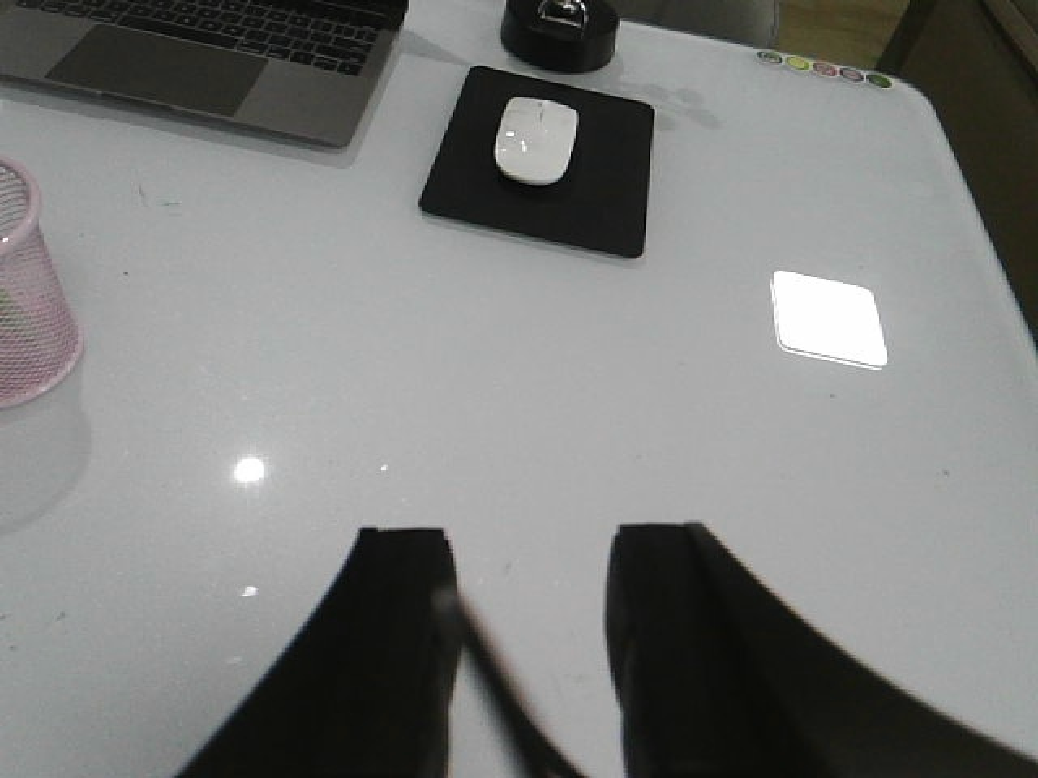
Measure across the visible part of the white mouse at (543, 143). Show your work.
Actual size: about 5.8 cm
Edges: (497, 134), (571, 149)
Size in the image = sqrt((571 - 497)^2 + (149 - 134)^2) = 76 px
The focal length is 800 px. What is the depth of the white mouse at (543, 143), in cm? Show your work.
Depth = focal length * actual size / size in the image = 800 * 5.8 / 76 = 61.1 cm
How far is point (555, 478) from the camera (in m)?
0.439
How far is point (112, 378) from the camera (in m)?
0.436
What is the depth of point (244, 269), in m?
0.503
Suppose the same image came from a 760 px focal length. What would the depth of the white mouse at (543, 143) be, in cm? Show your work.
Depth = focal length * actual size / size in the image = 760 * 5.8 / 76 = 58.0 cm
